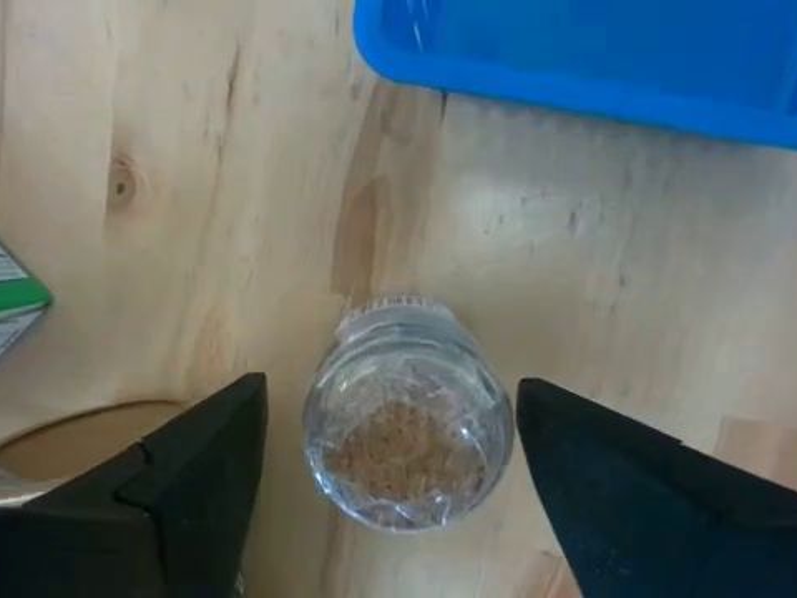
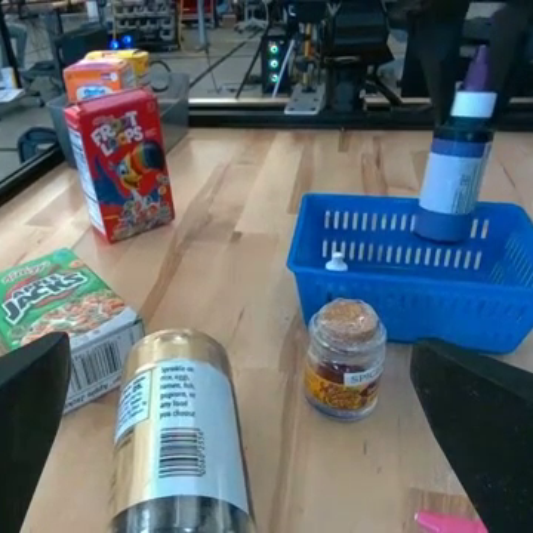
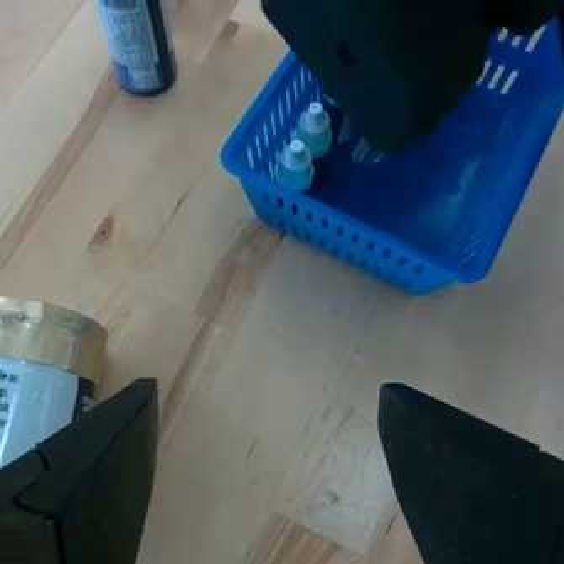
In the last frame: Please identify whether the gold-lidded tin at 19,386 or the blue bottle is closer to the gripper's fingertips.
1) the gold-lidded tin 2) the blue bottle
1)
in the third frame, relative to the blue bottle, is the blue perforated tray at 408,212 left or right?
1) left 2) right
2)
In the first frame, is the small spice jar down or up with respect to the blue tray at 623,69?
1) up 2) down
2)
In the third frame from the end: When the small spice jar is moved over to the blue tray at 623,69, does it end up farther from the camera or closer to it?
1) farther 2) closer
1)
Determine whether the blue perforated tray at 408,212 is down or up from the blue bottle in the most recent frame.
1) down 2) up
1)
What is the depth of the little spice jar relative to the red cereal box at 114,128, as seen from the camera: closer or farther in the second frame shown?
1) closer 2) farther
1)
